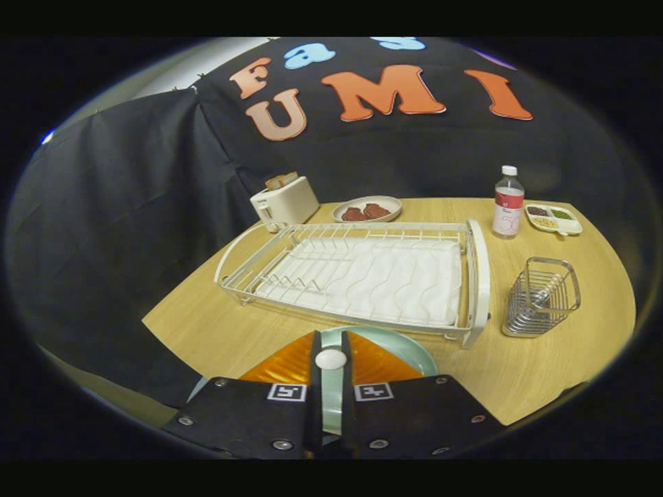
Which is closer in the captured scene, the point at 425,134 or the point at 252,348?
the point at 252,348

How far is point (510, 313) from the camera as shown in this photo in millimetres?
218

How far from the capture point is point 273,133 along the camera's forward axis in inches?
31.60

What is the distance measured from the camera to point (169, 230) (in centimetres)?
87.6

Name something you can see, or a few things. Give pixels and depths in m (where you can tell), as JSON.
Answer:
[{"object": "basket", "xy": [541, 297]}, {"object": "emptied dish rack", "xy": [478, 276], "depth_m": 0.175}]

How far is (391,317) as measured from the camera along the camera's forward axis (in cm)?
31.5

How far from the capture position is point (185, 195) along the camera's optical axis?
2.973ft

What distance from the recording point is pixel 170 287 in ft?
2.95

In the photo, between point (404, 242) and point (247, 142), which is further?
point (247, 142)

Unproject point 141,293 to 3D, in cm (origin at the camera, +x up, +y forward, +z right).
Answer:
(-23.2, 76.6, -88.6)

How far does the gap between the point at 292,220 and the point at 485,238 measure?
513mm

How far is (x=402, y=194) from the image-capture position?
73.6 centimetres

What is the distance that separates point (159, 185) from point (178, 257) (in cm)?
41.6

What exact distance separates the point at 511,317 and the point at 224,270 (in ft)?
2.31

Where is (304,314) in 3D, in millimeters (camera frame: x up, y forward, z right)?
(-128, 368, -45)

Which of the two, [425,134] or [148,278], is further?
[148,278]

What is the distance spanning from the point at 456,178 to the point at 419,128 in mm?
211

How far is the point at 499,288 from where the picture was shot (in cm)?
29.2
